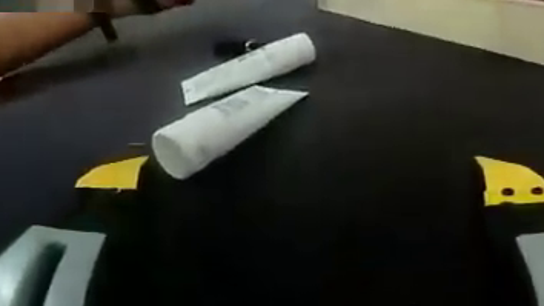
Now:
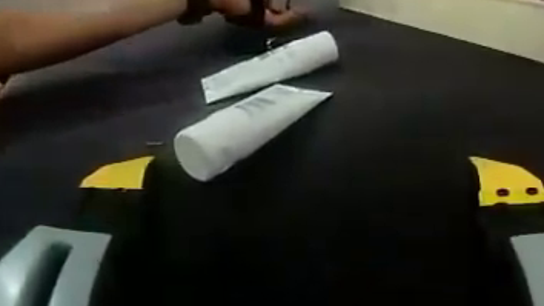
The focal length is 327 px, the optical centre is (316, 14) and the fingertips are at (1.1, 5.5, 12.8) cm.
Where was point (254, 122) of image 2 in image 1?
[230, 121]
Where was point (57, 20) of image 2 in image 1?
[41, 21]
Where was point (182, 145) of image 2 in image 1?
[159, 144]
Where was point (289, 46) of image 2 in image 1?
[267, 48]
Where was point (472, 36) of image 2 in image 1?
[449, 34]
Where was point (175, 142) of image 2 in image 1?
[153, 141]
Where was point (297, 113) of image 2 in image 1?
[272, 112]
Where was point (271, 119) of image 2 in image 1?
[247, 119]
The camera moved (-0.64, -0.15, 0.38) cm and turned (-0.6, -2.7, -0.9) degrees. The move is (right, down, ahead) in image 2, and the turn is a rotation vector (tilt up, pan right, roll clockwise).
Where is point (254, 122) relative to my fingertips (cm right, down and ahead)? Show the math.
Same point in image 1: (230, 121)
Lens distortion: small
Corrected for the turn = (230, 121) rotated by (0.6, 2.7, 0.9) degrees = (245, 115)
Disparity in x = 245 - 254 = -9 px, too small to triangulate
Estimated depth: about 16.2 cm
Right of the camera: about -3.3 cm
Down from the camera: about 5.6 cm
From the fingertips = (right, down, depth) - fingertips = (-3.3, 5.6, 16.2) - (1.1, 5.5, 12.8) = (-4.4, 0.1, 3.4) cm
Would the fingertips close on that exact spot? no
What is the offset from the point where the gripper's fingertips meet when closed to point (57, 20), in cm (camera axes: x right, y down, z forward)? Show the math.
Same point in image 1: (41, 21)
Lens distortion: too large to triangulate
Estimated depth: about 22.6 cm
Right of the camera: about -23.3 cm
Down from the camera: about 0.6 cm
From the fingertips = (right, down, depth) - fingertips = (-23.3, 0.6, 22.6) - (1.1, 5.5, 12.8) = (-24.4, -4.9, 9.8) cm
Would the fingertips close on that exact spot? no
